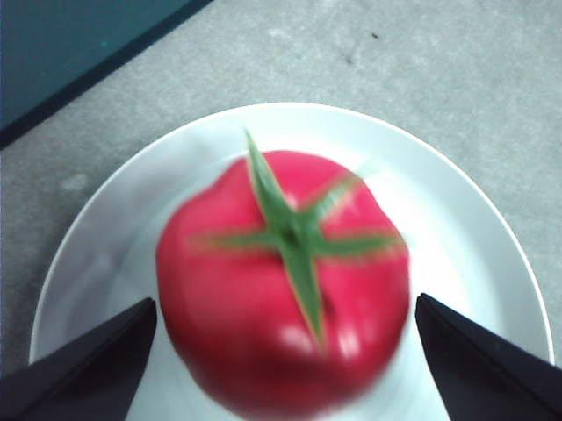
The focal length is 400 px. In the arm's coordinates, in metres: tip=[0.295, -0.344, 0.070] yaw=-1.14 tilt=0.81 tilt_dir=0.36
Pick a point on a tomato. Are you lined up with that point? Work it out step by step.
Tomato: pixel (285, 281)
Going straight down, the gripper lands at: (290, 306)
Offset right in the picture: about -0.003 m
Offset up in the picture: about 0.001 m
Picture right, in the arm's axes = (cos(yaw), sin(yaw)) = (cos(-1.14), sin(-1.14)) = (0.418, -0.909)
Picture up, in the arm's axes = (-sin(yaw), cos(yaw)) = (0.909, 0.418)
Move = offset right * picture right + offset up * picture up = -0.003 * (0.418, -0.909) + 0.001 * (0.909, 0.418) = (0.000, 0.003) m
Goal = tip + move = (0.295, -0.344) + (0.000, 0.003) = (0.295, -0.341) m
Length of the move = sqrt(0.000^2 + 0.003^2) = 0.003 m
Lined up (within 0.02 m)? 0.003 < 0.02, so yes
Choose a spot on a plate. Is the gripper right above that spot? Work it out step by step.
Plate: pixel (457, 202)
Going straight down, the gripper lands at: (290, 306)
Offset right in the picture: about 0.077 m
Offset up in the picture: about 0.054 m
Picture right, in the arm's axes = (cos(yaw), sin(yaw)) = (cos(-1.14), sin(-1.14)) = (0.418, -0.909)
Picture up, in the arm's axes = (-sin(yaw), cos(yaw)) = (0.909, 0.418)
Move = offset right * picture right + offset up * picture up = 0.077 * (0.418, -0.909) + 0.054 * (0.909, 0.418) = (0.081, -0.047) m
Goal = tip + move = (0.295, -0.344) + (0.081, -0.047) = (0.376, -0.391) m
Length of the move = sqrt(0.081^2 + (-0.047)^2) = 0.094 m
Lined up (within 0.02 m)? 0.094 >= 0.02, so no
